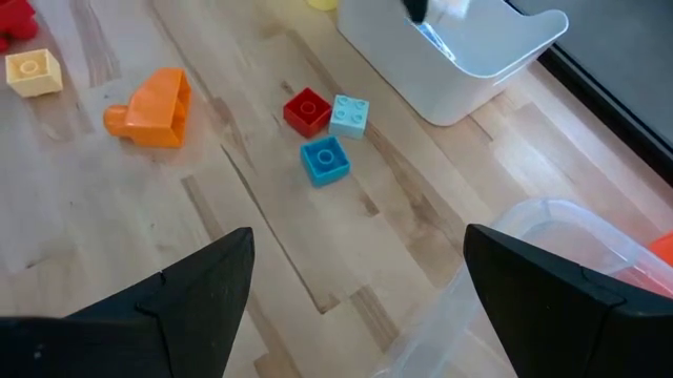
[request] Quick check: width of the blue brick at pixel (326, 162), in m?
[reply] around 0.036 metres
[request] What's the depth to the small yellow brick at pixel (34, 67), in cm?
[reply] around 29.9 centimetres
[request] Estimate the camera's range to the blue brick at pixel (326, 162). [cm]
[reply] around 28.3 centimetres
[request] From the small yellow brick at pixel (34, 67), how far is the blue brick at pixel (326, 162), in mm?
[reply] around 273 millimetres
